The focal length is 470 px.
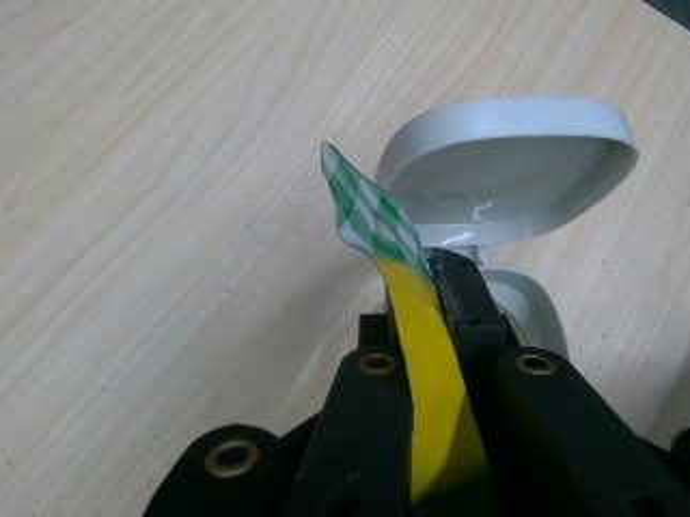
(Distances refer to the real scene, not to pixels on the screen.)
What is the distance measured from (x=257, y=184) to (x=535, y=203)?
180mm

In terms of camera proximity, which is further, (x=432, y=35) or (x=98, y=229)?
(x=432, y=35)

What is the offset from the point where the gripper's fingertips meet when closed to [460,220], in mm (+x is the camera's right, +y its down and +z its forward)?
(25, -22, 64)

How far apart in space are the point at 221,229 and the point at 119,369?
94 mm

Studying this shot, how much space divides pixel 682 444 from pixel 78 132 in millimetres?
332

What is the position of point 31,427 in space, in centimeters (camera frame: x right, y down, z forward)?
(-15.9, 8.7, 25.2)

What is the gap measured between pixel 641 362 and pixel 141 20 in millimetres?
394

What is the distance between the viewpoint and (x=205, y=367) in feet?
0.87

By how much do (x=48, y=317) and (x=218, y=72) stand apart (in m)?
0.18

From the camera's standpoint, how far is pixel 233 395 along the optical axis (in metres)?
0.26

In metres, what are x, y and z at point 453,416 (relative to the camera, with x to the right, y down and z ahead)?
(0.016, 0.023, 0.066)

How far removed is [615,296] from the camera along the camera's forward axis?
288mm

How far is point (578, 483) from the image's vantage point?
4.8cm

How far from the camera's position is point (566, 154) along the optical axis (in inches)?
5.31

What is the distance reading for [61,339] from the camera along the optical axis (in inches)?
10.42

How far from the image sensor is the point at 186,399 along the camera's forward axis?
0.850 feet

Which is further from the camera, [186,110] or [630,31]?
[630,31]

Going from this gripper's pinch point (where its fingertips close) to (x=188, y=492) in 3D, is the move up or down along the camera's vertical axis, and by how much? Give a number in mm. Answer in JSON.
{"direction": "down", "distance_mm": 19}

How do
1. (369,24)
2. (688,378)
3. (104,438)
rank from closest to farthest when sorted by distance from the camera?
(104,438), (688,378), (369,24)

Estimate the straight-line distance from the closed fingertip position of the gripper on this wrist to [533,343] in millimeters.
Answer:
101

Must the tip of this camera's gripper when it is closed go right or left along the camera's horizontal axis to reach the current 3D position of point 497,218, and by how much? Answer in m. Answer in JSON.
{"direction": "right", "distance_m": 0.039}

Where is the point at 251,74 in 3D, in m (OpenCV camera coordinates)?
(-0.061, -0.122, 0.315)

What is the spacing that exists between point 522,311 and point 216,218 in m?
0.18

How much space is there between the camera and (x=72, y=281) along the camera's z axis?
274mm

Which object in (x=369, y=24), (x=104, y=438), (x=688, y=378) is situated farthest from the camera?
(x=369, y=24)

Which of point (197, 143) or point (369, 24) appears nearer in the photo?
point (197, 143)

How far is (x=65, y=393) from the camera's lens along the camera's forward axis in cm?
25.8
